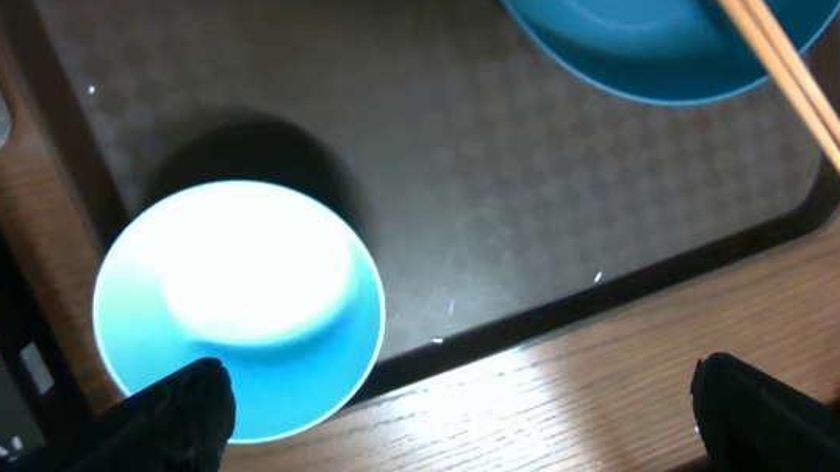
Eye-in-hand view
- To center the gripper on the light-blue cup at (238,278), go left or right? Reply in plain English.
- To reach the light-blue cup at (238,278), the hand has to go left.
- Along the approach direction, how far is the light-blue cup at (238,278) past the fingertips in metres? Reply in plain English.
- The axial distance from the jaws to the light-blue cup at (238,278) is 0.143 meters.
